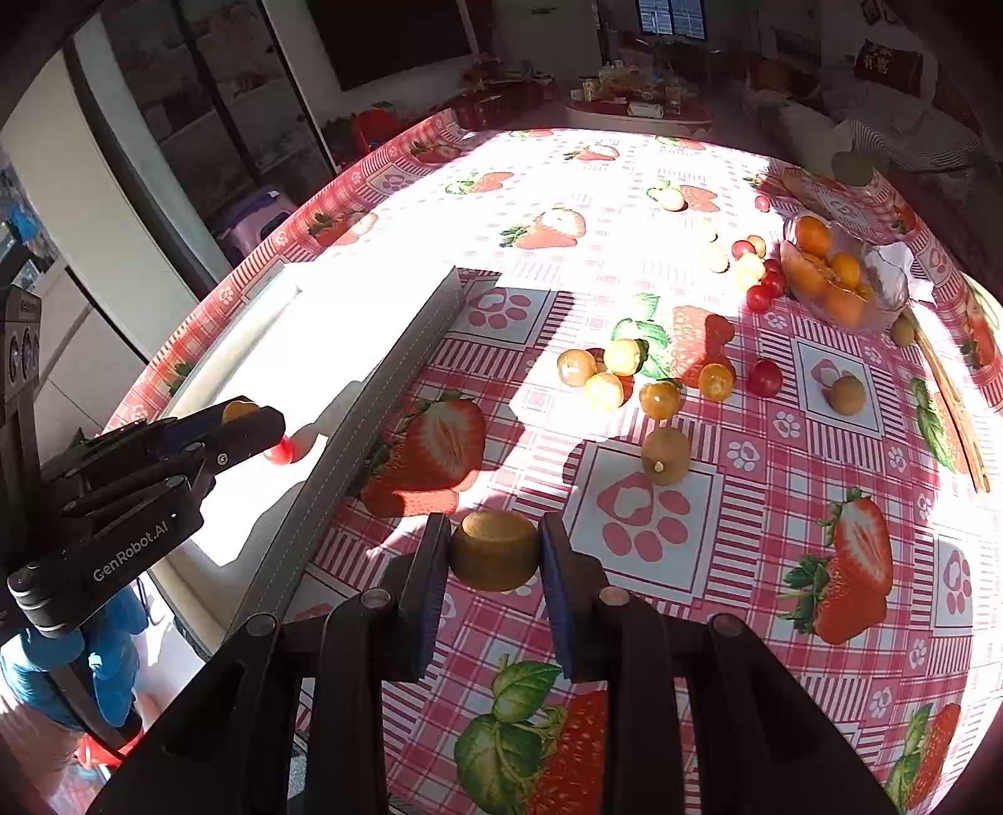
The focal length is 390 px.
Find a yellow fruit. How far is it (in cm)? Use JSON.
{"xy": [496, 544], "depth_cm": 10.4}
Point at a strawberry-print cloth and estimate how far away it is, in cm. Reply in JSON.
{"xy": [705, 544], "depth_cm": 15.6}
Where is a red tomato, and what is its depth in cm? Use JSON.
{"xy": [764, 377], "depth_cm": 17.7}
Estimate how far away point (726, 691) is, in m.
0.045
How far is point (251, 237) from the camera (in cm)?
109.3
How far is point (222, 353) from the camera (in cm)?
29.0
